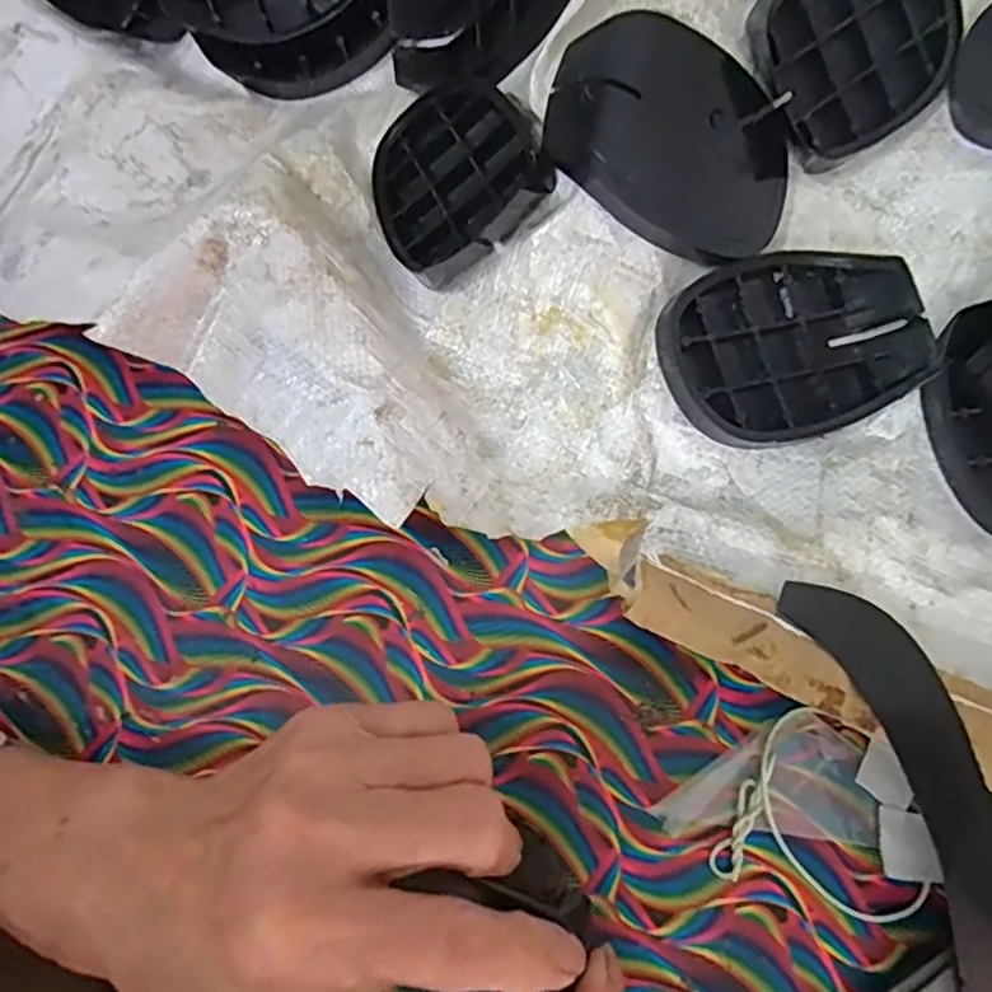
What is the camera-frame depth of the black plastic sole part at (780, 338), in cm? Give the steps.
Edge pixels: (656, 352), (938, 352)
Actual size parallel to the image plane ~ 13.4 cm
Apparent size = 938 - 656 = 282 px
Focal length ~ 710 px
Depth = focal length * actual size / apparent size = 710 * 13.4 / 282 = 33.7 cm
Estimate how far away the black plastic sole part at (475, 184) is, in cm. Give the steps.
Edge pixels: (386, 243), (526, 115)
Actual size parallel to the image plane ~ 9.5 cm
Apparent size = sqrt((526 - 386)**2 + (243 - 115)**2) = 190 px
Depth = focal length * actual size / apparent size = 710 * 9.5 / 190 = 35.5 cm
